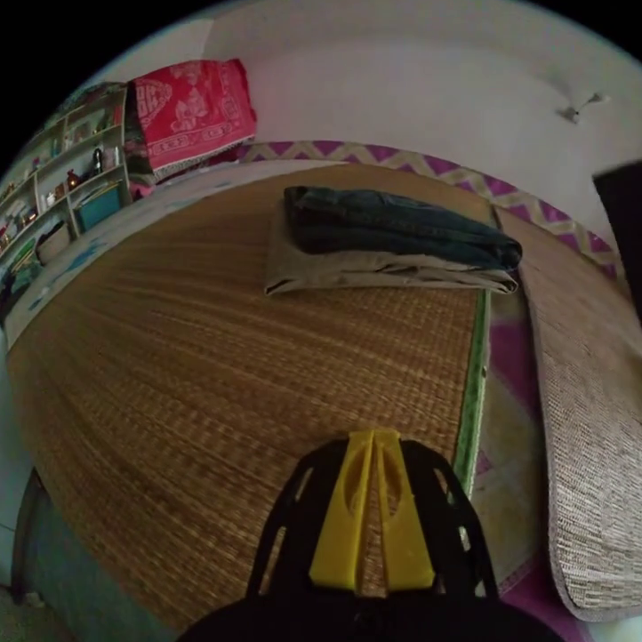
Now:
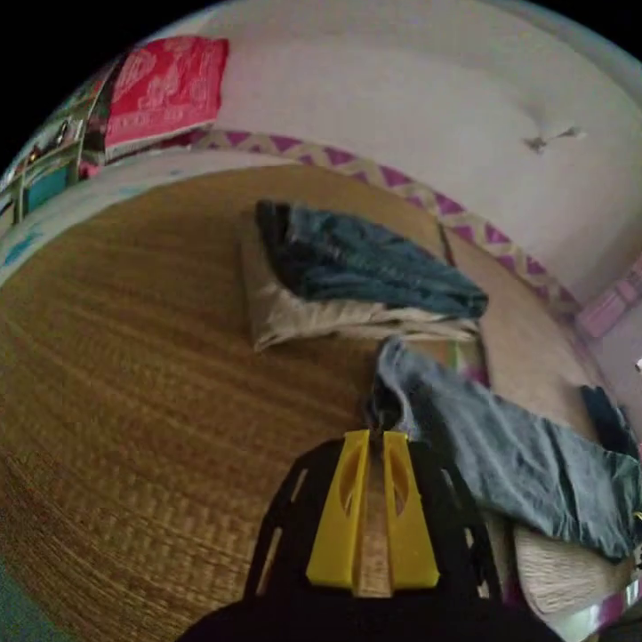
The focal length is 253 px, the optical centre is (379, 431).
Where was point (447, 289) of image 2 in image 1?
[470, 238]
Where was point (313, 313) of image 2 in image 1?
[317, 262]
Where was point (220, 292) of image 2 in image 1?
[250, 262]
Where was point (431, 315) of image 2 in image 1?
[454, 264]
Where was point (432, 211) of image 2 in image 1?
[483, 194]
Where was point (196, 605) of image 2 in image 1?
[163, 489]
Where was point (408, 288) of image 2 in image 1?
[422, 238]
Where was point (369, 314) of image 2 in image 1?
[375, 260]
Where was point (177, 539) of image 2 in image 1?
[167, 433]
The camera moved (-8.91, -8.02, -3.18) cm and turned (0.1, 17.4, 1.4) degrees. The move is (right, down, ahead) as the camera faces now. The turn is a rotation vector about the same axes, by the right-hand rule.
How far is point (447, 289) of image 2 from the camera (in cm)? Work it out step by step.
Same point in image 1: (470, 238)
Lens distortion: too large to triangulate
Estimated depth ≈ 42.1 cm
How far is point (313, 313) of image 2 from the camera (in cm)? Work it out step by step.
Same point in image 1: (317, 262)
Lens distortion: too large to triangulate
Estimated depth ≈ 28.5 cm
